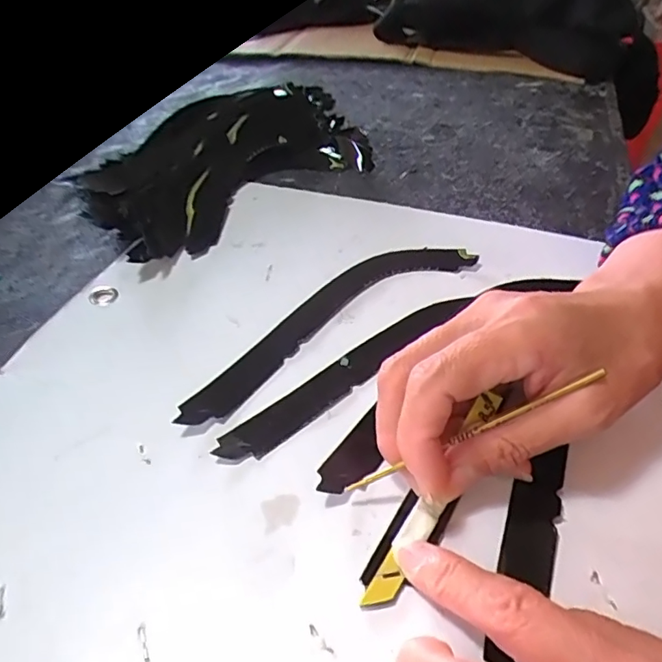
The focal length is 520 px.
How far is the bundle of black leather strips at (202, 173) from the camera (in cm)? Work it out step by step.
Edges: (87, 219), (334, 98)
Real span ≈ 20.3 cm
Span in the image = √((334 - 87)² + (219 - 98)²) = 275 px
Distance from the camera = focal length × real span / span in the image = 520 × 20.3 / 275 = 38.4 cm
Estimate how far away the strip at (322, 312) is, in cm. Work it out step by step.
Edges: (173, 423), (460, 249)
Real span ≈ 18.6 cm
Span in the image = √((460 - 173)² + (423 - 249)²) = 336 px
Distance from the camera = focal length × real span / span in the image = 520 × 18.6 / 336 = 28.8 cm
